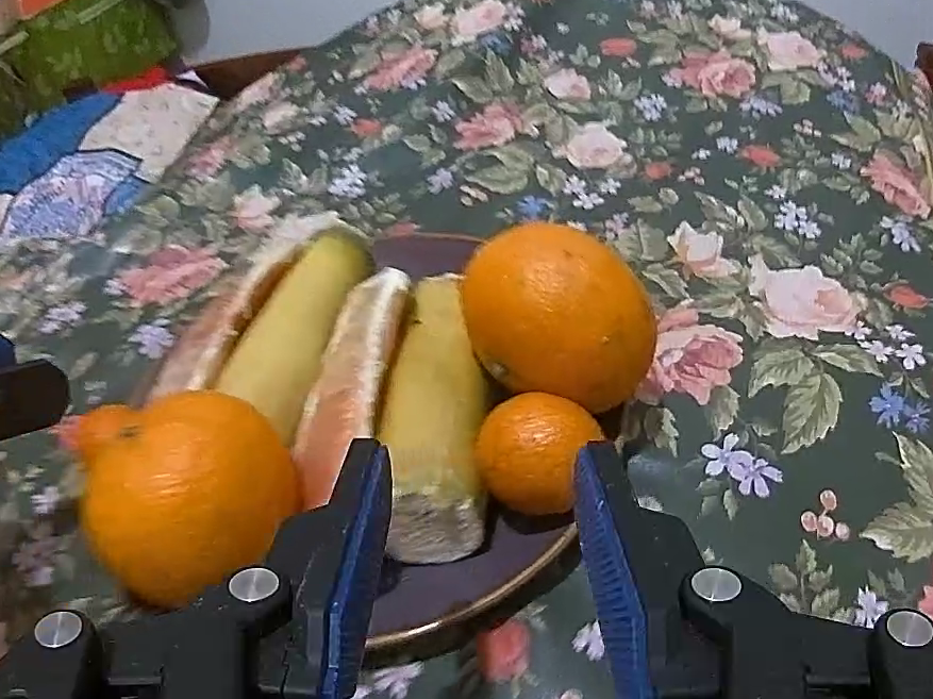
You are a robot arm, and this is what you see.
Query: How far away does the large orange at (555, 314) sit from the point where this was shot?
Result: About 7.2 inches
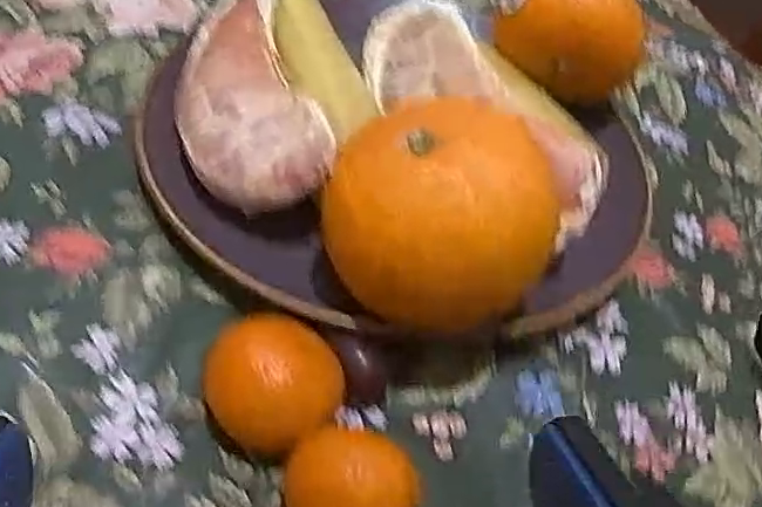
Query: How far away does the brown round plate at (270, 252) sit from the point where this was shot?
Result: About 8.8 inches
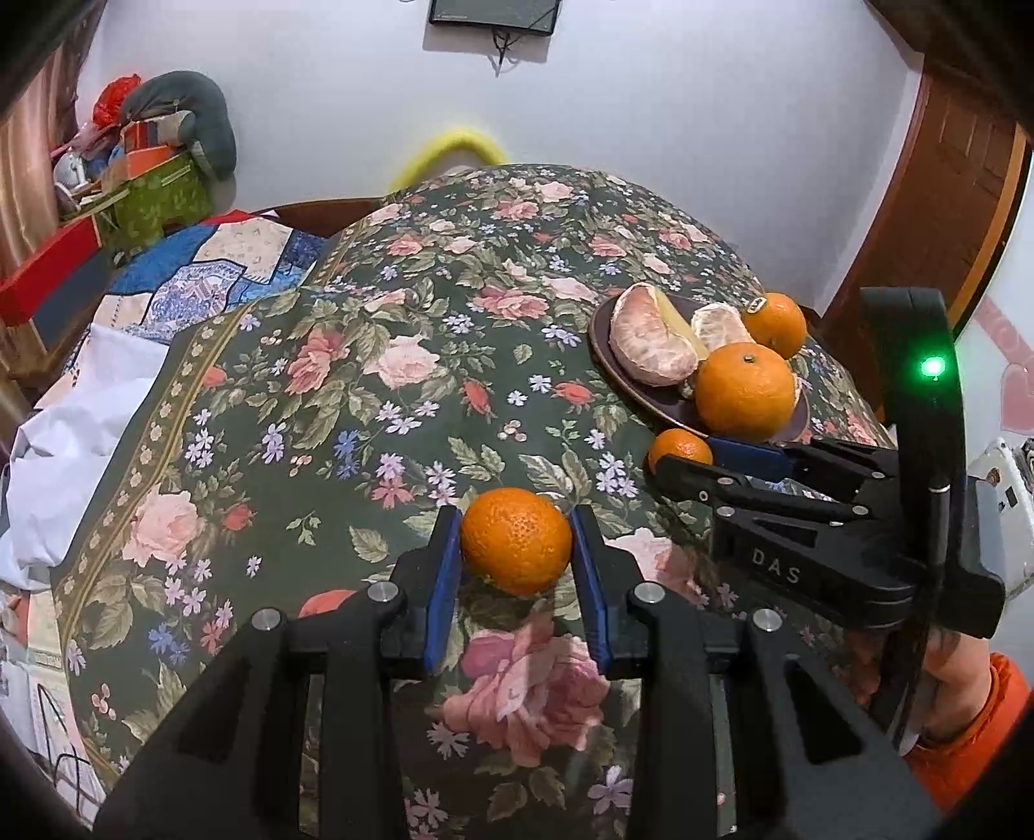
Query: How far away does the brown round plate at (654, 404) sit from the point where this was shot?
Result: About 10.0 inches
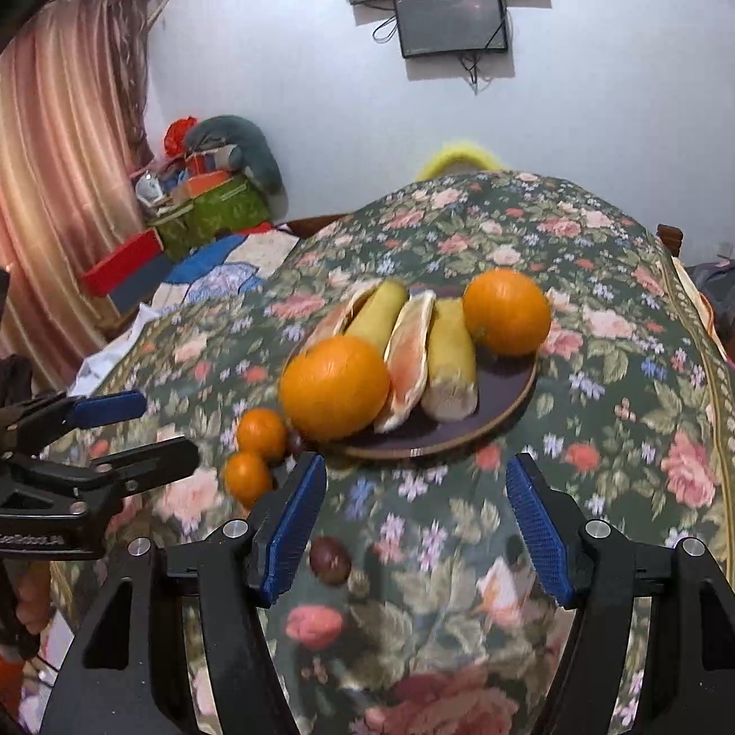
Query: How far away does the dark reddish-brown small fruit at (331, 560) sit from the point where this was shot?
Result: About 6.2 inches
